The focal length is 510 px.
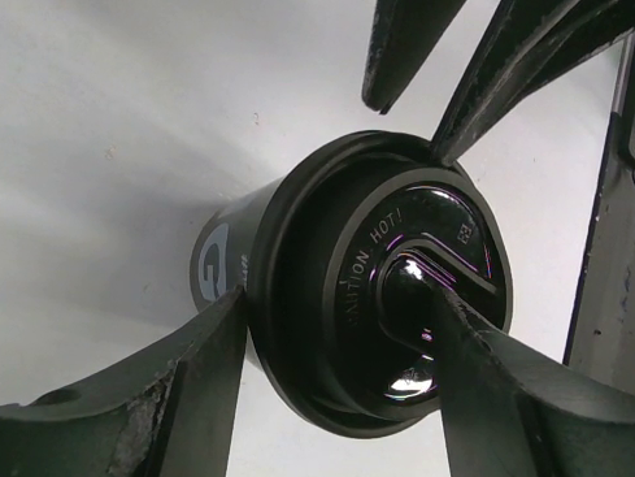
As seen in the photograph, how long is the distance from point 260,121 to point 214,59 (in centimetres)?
3.3

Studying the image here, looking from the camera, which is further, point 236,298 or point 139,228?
point 139,228

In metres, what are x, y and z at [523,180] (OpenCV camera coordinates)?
(0.143, -0.041, 0.345)

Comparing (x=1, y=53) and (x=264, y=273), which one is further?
(x=1, y=53)

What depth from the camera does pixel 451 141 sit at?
0.430 feet

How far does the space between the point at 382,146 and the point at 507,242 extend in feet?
0.73

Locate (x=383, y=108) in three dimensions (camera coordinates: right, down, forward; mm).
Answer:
(20, -39, 154)

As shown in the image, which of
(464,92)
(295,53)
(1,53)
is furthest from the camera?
(295,53)

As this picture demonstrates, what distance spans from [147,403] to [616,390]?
7.1cm

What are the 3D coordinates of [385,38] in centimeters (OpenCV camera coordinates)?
(1.7, -5.0, 12.7)

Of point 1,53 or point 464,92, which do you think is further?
point 1,53

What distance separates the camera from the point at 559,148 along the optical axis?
1.217ft

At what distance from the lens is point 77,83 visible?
0.19 meters

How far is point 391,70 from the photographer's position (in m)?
0.14

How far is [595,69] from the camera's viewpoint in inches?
15.92

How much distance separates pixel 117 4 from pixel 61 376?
0.467ft

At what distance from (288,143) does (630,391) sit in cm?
37.2

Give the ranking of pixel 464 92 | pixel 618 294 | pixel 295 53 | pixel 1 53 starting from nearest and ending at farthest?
pixel 464 92 < pixel 1 53 < pixel 295 53 < pixel 618 294

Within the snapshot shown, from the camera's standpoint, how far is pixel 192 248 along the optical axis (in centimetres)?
21.4

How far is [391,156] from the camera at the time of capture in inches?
5.64

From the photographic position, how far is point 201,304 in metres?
0.20

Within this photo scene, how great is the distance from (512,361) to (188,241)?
15.3cm

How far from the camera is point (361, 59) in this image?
268mm
